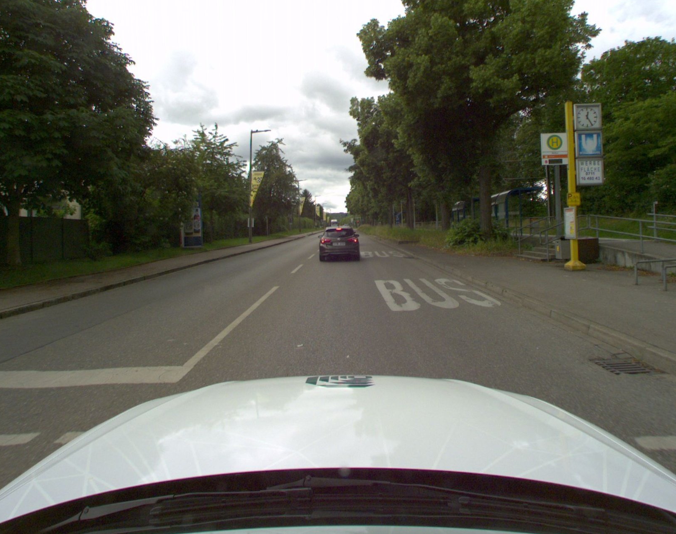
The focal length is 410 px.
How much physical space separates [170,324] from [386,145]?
2302cm

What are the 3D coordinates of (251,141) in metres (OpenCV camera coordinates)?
(-8.63, -12.26, 39.01)

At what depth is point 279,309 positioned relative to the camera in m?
7.67

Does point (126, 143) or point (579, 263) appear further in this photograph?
point (126, 143)

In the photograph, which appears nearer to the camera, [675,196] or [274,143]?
[675,196]

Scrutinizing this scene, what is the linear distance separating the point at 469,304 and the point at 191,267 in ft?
43.0

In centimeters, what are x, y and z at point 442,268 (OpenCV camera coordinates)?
(353, 0, 1389)

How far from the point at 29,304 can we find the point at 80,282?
3.51m

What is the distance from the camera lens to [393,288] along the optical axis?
978cm

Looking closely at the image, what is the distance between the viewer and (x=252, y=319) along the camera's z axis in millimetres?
6903

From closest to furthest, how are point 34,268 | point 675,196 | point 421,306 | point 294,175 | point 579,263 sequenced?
point 421,306 → point 579,263 → point 34,268 → point 675,196 → point 294,175

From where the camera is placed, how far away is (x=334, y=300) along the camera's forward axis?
27.4 ft

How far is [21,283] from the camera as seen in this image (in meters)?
11.6

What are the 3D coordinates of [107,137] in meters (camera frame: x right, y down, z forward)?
(-7.03, -3.89, 11.93)

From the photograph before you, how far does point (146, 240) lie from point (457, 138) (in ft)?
55.3

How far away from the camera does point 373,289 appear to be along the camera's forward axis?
9.63m

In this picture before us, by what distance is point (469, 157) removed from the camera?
20455 mm

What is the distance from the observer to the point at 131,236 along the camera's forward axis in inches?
857

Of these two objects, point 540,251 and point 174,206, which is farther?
point 174,206

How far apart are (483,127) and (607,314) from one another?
1359 centimetres

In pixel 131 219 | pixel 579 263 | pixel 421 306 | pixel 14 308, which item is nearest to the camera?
pixel 421 306

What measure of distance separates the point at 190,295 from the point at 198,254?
48.1 ft

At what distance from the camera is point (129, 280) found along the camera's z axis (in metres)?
12.6
